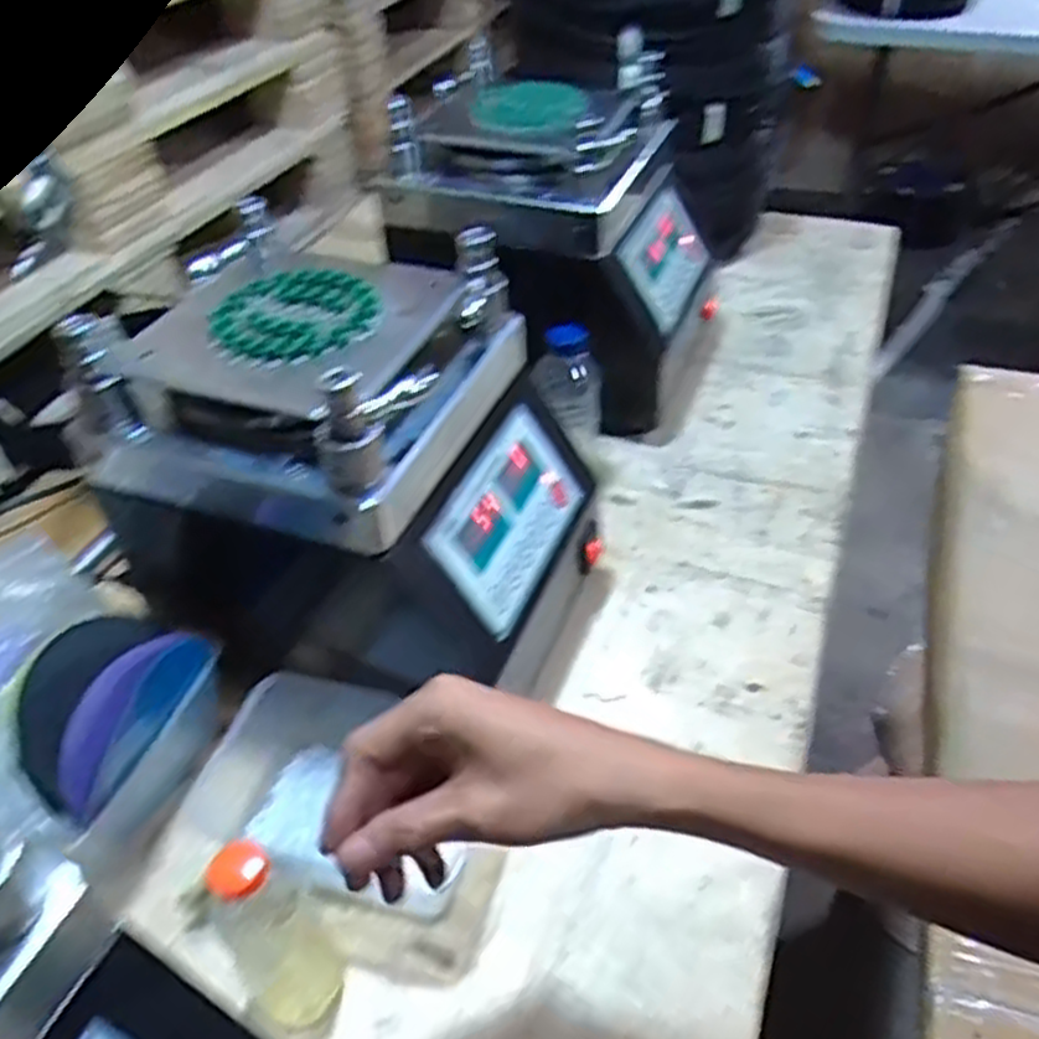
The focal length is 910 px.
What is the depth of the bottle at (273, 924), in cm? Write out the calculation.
Edge pixels: (225, 843), (320, 1025)
True size ≈ 11.1 cm
Size in pixels = √((320 - 225)² + (1025 - 843)²) = 205 px
Distance from the camera = focal length · true size / size in pixels = 910 · 11.1 / 205 = 49.3 cm
